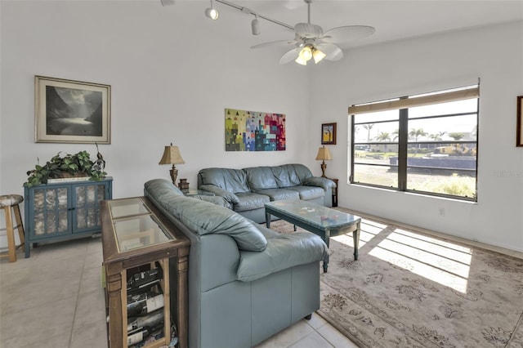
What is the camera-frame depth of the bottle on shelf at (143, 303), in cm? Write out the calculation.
Opposite edges: (126, 307), (164, 300)
True size across the view ≈ 21.8 cm
Size in the image = √((164 - 126)² + (307 - 300)²) = 39 px
Focal length ≈ 250 px
Distance from the camera = focal length × true size / size in the image = 250 × 21.8 / 39 = 139.7 cm
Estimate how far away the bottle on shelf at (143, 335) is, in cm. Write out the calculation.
Opposite edges: (128, 343), (164, 327)
True size across the view ≈ 22.6 cm
Size in the image = √((164 - 128)² + (343 - 327)²) = 39 px
Distance from the camera = focal length × true size / size in the image = 250 × 22.6 / 39 = 144.9 cm
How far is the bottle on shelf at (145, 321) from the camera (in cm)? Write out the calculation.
Opposite edges: (127, 326), (164, 316)
True size across the view ≈ 21.8 cm
Size in the image = √((164 - 127)² + (326 - 316)²) = 38 px
Distance from the camera = focal length × true size / size in the image = 250 × 21.8 / 38 = 143.4 cm
